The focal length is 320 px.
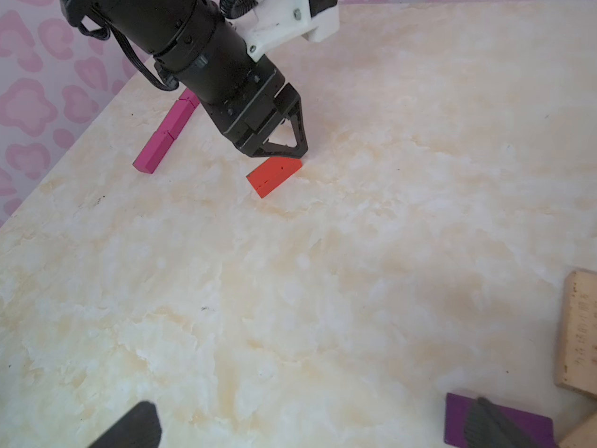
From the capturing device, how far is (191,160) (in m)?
0.445

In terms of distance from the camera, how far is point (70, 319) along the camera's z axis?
37.5 cm

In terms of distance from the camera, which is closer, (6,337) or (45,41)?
(6,337)

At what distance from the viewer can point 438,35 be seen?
407mm

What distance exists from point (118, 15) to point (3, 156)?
0.560 meters

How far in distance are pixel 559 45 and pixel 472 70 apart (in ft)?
0.281

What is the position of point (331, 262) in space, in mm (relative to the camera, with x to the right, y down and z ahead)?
(32, 35, 303)

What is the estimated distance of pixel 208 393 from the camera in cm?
27.9

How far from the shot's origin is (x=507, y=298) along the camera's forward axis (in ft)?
0.784

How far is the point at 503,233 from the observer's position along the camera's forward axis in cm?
26.4

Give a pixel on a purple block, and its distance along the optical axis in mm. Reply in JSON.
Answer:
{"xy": [454, 419], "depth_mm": 203}

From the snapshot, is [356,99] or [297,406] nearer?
[297,406]

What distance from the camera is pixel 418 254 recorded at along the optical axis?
0.279 meters

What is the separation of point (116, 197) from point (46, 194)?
15.9 centimetres

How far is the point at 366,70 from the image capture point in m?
0.420

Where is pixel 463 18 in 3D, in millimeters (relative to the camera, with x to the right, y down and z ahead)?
(211, -243, 408)

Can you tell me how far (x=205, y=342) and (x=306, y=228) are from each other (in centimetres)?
14.5

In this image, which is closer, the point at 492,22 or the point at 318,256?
the point at 318,256
